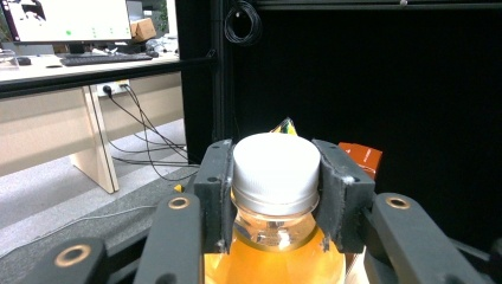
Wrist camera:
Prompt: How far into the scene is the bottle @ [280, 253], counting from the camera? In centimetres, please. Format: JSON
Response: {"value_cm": 7.7}

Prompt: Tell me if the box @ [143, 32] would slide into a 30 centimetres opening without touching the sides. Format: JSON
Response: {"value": true}

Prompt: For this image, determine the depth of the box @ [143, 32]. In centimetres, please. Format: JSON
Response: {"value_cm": 166.5}

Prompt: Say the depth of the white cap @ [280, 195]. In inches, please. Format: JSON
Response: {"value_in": 3.0}

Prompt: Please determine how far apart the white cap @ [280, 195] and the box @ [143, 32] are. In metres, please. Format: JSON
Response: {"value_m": 1.886}

